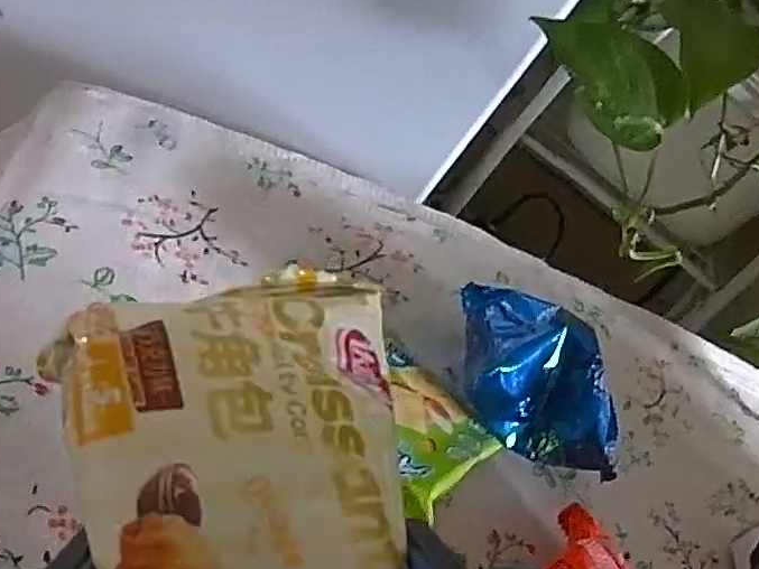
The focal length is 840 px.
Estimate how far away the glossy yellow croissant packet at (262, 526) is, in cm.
13.0
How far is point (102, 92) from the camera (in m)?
0.390
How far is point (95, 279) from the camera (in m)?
0.312
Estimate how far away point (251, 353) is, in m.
0.144
